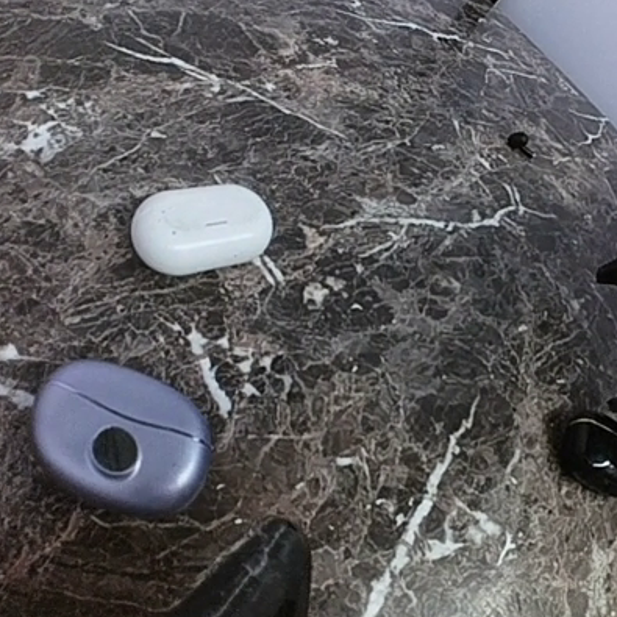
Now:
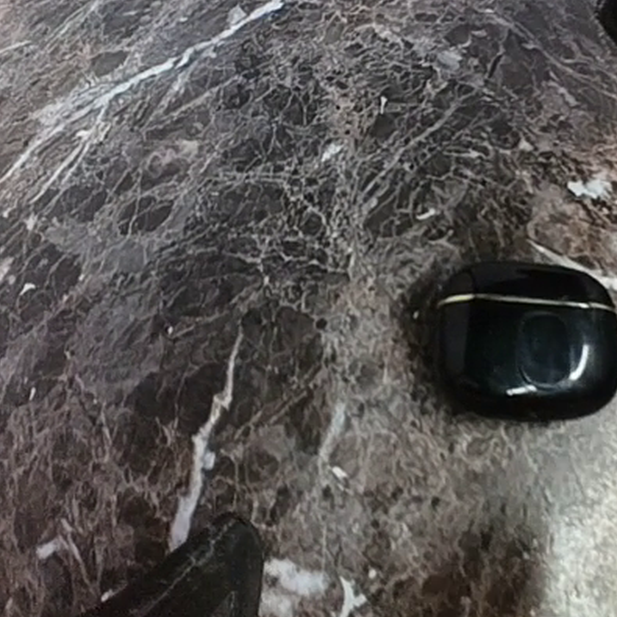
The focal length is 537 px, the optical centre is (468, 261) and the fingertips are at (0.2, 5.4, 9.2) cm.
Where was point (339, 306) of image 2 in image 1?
[522, 405]
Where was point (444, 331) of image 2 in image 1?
[573, 433]
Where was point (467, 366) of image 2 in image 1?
[586, 449]
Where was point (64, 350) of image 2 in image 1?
[380, 356]
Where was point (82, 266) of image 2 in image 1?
[394, 315]
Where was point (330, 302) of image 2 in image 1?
[518, 401]
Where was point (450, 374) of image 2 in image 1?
[576, 452]
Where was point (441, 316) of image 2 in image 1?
[568, 428]
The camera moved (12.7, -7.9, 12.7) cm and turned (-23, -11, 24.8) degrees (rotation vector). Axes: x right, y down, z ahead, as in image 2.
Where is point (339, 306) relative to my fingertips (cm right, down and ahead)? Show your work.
Same point in image 1: (522, 405)
Lens distortion: small
Without the rotation = (522, 405) rotated by (23, 11, -24.8) degrees = (637, 133)
Parallax in x = 637 − 339 = 298 px
Pixels from centre = 637 − 468 = 169 px
Depth = (focal length × move right − pixels from centre × move ahead) / parallax = (537 × 12.7 − 169 × 12.7) / 298 = (6819.9 − 2146.3) / 298 = 4673.6 / 298 = 15.7 cm
Right of the camera = (x − centre x) × depth / focal length = (339 − 468) × 15.7 / 537 = -3.8 cm
Down from the camera = (y − centre y) × depth / focal length = (306 − 261) × 15.7 / 537 = 1.3 cm
Offset = (right, down, depth) − fingertips = (-3.8, 1.3, 15.7) − (0.2, 5.4, 9.2) = (-4.0, -4.1, 6.5) cm
If I closed now, would that point be between the fingertips? no
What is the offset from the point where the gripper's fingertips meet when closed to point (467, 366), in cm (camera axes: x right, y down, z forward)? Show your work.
Same point in image 1: (586, 449)
Lens distortion: too large to triangulate
Estimated depth ≈ 13.3 cm
Right of the camera = (x − centre x) × depth / focal length = (467 − 468) × 13.3 / 537 = 0.0 cm
Down from the camera = (y − centre y) × depth / focal length = (366 − 261) × 13.3 / 537 = 2.6 cm
Offset = (right, down, depth) − fingertips = (0.0, 2.6, 13.3) − (0.2, 5.4, 9.2) = (-0.2, -2.8, 4.1) cm
If I closed now, would that point be between the fingertips? no
